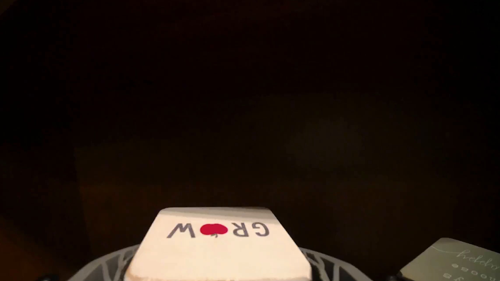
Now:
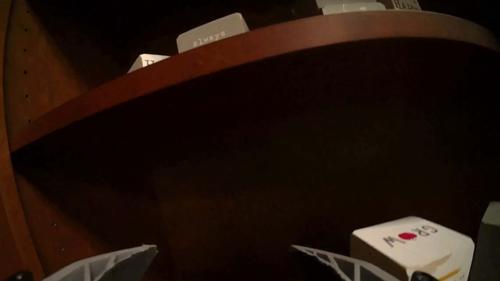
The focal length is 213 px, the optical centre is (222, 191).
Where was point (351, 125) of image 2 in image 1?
[281, 117]
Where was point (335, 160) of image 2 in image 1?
[258, 157]
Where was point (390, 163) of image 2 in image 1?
[325, 168]
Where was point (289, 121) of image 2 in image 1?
[212, 107]
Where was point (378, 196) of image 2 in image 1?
[305, 205]
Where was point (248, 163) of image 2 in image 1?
[166, 149]
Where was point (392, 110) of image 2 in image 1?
[334, 104]
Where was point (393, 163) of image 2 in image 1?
[329, 168]
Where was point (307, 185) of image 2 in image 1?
[226, 182]
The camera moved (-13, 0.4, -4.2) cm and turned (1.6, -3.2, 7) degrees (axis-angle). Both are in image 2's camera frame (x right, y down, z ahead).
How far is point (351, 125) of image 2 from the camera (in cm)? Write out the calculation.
In image 1: (281, 117)
Lens distortion: too large to triangulate
Depth by eye: about 34.3 cm
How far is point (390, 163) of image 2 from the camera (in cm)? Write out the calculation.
In image 1: (325, 168)
Lens distortion: too large to triangulate
Depth by eye: about 33.7 cm
